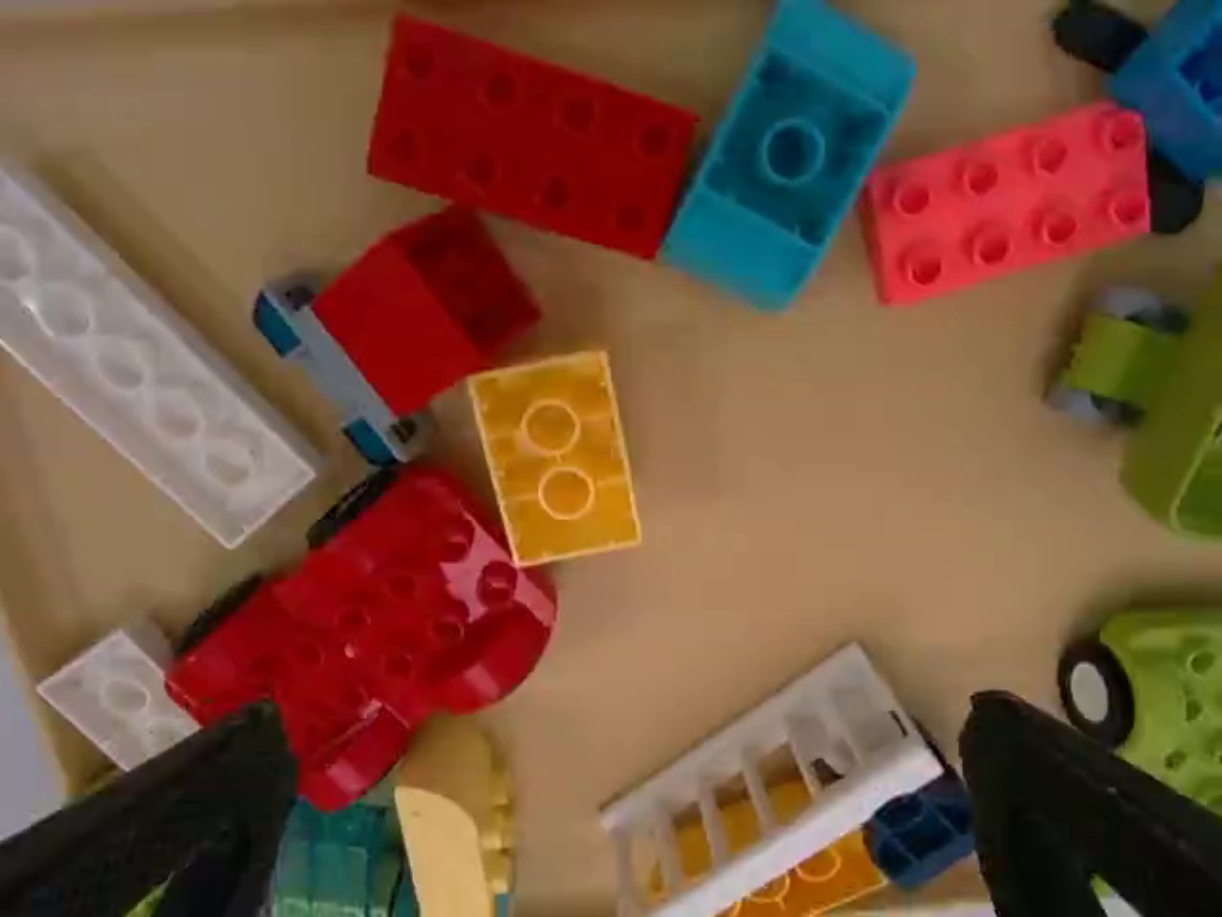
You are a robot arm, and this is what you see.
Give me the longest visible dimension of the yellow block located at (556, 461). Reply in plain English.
The span of the yellow block located at (556, 461) along its longest direction is 49 millimetres.
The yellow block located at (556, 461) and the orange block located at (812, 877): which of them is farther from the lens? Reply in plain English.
Between the yellow block located at (556, 461) and the orange block located at (812, 877), the object deeper in the scene is the orange block.
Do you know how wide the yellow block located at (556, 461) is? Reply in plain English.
The yellow block located at (556, 461) is roughly 33 millimetres across.
